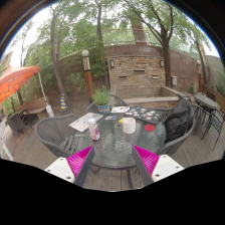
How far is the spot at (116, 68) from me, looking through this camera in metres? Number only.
3.09
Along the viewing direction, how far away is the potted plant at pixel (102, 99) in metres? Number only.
0.94
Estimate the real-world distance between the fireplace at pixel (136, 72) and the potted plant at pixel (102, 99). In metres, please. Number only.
2.84
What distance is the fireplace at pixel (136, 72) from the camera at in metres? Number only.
3.17
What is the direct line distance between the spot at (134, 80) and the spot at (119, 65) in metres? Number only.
0.83
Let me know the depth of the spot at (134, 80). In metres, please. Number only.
3.32
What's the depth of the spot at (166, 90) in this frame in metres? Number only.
2.99
